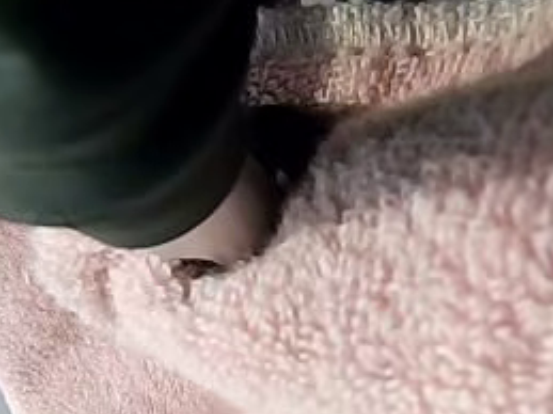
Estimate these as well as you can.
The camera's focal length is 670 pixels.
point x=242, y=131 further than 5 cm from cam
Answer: Yes
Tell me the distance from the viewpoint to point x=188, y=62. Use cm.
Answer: 6.6
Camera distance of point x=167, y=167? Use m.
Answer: 0.077
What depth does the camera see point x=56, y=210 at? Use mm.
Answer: 73
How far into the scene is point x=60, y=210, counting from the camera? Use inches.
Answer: 2.9
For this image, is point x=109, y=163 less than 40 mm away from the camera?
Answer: No
